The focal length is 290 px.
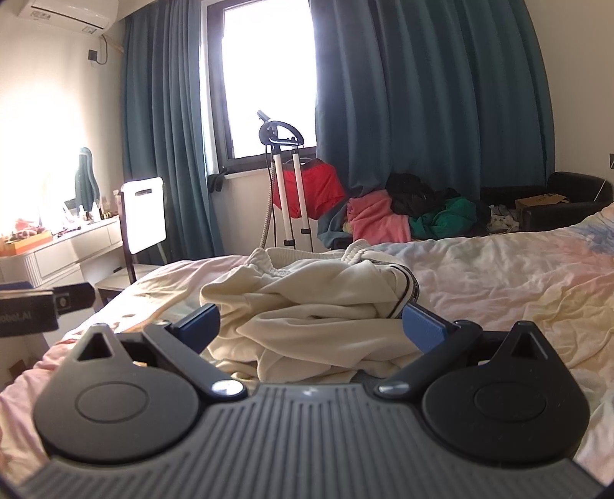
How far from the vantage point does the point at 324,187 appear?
54.67 inches

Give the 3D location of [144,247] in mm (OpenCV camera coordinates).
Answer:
(-865, 44, 1302)

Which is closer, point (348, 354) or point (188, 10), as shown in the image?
point (348, 354)

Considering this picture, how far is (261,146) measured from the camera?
1.846 meters

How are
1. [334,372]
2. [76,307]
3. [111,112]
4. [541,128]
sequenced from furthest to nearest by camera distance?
[111,112] → [541,128] → [334,372] → [76,307]

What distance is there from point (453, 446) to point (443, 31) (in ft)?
6.573

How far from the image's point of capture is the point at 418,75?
1.425 metres

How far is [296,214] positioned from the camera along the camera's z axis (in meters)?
1.440

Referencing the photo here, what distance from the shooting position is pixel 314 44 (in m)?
1.445

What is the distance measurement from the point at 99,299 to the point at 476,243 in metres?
1.861

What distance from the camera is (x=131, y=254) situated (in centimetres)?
120.6

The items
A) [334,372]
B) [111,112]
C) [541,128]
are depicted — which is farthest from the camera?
[111,112]

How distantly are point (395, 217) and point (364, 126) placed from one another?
1.899 feet

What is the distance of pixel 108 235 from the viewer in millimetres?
1254

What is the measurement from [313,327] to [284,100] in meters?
1.732

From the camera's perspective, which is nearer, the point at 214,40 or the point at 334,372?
the point at 334,372

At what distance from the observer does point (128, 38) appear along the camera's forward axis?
1.533m

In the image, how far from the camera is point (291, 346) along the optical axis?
319 mm

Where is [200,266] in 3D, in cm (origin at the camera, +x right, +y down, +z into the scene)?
(-26.9, 6.7, 65.4)

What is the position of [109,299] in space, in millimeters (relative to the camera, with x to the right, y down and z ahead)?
(-1187, 359, 1344)

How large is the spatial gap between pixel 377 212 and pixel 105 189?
181.2 cm

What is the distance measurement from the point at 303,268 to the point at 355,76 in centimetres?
148.5
